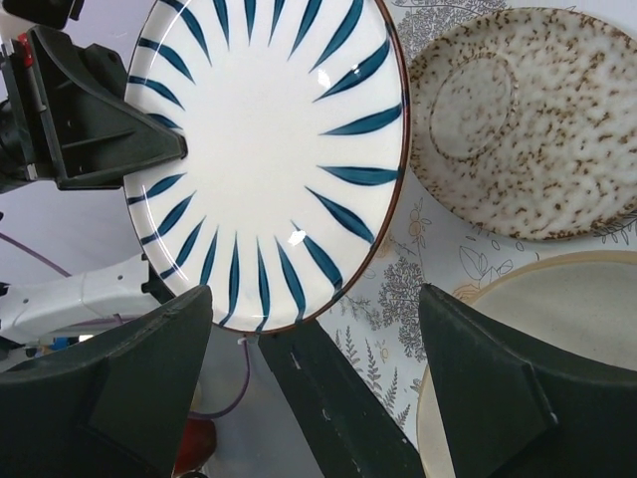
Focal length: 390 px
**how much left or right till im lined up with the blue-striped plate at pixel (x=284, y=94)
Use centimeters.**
Probably 1.6 centimeters left.

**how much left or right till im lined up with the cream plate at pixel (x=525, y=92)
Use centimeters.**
Probably 11.4 centimeters right.

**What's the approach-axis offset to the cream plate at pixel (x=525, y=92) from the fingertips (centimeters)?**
11.9 centimeters or so.

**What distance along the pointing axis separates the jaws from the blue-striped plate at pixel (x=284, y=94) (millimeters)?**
I'd say 95 millimeters.

